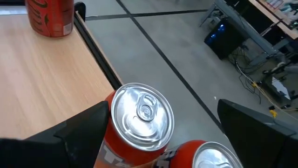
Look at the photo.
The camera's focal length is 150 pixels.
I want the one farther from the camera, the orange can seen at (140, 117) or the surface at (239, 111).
The orange can seen at (140, 117), by depth.

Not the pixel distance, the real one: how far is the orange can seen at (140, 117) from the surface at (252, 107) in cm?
That's roughly 239.3 cm.

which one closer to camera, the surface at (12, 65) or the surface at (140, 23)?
The surface at (12, 65) is closer to the camera.

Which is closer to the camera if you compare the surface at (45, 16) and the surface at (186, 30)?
The surface at (45, 16) is closest.

